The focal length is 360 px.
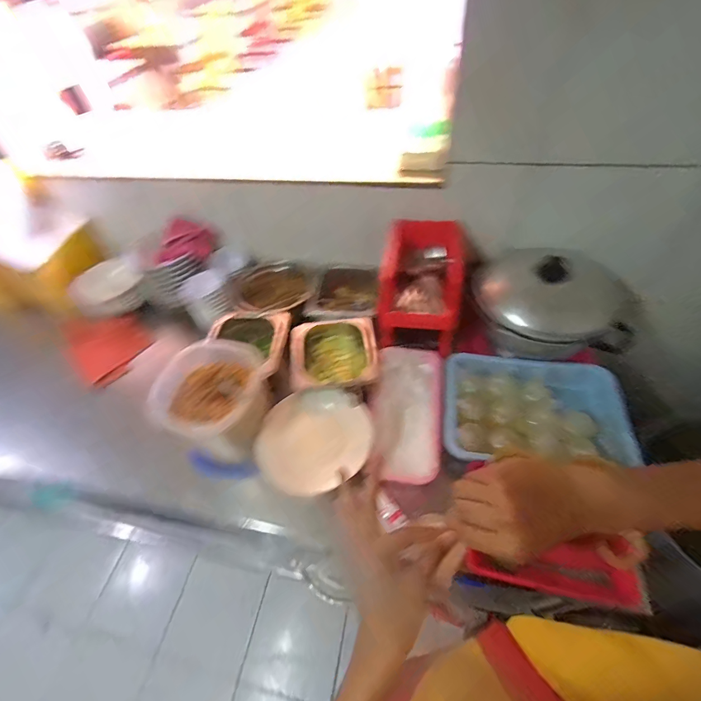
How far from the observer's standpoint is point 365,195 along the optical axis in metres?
0.77

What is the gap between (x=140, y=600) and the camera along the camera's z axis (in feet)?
4.62

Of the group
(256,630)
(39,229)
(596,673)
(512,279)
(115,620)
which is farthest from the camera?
(115,620)

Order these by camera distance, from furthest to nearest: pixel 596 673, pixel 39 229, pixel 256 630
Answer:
pixel 256 630
pixel 39 229
pixel 596 673

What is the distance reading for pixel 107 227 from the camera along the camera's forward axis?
3.376 feet

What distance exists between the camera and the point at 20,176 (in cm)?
86.7

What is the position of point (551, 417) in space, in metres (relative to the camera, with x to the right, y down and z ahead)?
(0.358, 0.119, 0.644)

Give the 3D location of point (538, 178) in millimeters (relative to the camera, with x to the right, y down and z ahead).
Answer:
(302, -277, 581)

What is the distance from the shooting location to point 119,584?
1390 mm

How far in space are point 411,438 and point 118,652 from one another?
1.63 m

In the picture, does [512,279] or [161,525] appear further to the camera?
[161,525]

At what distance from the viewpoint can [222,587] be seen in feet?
4.24

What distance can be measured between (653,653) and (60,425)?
1.57m

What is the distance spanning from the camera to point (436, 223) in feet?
2.43

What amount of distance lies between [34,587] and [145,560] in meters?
0.88

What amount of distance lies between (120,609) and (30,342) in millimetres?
1048

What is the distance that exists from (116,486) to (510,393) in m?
1.32

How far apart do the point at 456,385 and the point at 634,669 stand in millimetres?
424

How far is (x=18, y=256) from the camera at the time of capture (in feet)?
2.89

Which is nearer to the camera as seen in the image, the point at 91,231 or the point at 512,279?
the point at 512,279

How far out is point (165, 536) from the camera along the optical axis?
4.412 feet

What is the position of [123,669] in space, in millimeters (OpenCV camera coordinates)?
(-885, 1248, 1411)

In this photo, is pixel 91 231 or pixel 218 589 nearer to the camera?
pixel 91 231
